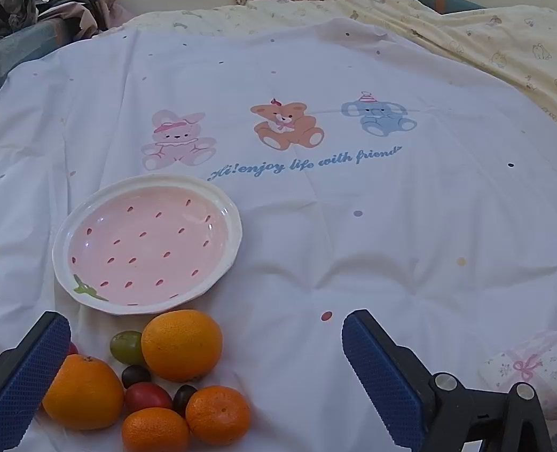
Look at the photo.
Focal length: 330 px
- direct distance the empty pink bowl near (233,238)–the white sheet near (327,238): 96 mm.
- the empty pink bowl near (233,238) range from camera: 321 mm.
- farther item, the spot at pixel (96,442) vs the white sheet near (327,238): The white sheet near (327,238).
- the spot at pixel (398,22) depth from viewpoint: 868 mm.
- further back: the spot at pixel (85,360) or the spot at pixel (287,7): The spot at pixel (287,7).
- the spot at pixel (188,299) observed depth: 261 mm.
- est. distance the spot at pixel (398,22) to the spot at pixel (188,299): 1049 mm.
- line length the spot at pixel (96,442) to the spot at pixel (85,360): 65 mm.
